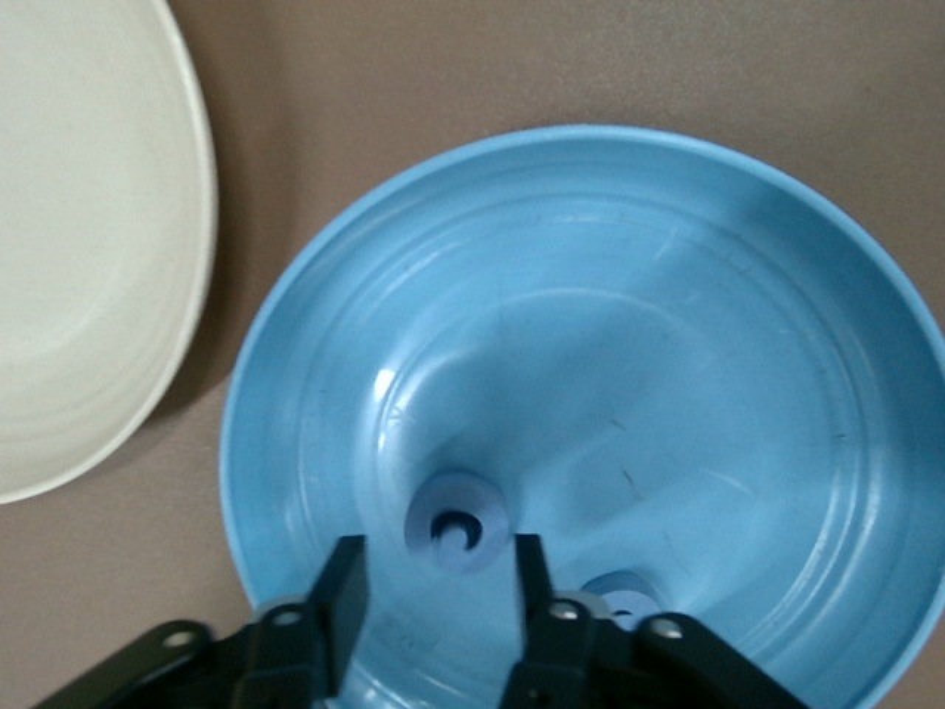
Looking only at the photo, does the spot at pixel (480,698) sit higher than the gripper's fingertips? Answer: No
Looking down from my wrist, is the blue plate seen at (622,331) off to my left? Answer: No
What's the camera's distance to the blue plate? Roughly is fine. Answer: Around 164 mm
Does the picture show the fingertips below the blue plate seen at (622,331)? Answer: Yes
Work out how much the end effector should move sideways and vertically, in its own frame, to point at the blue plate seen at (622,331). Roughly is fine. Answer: 53 mm to the right and 67 mm up
